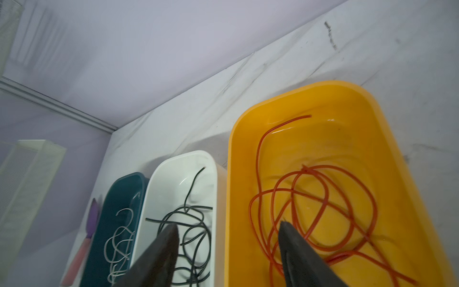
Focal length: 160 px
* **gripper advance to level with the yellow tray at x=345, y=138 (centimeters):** 12.0
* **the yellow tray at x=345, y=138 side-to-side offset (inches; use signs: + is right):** 6.0
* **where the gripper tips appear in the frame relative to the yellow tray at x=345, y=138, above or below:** below
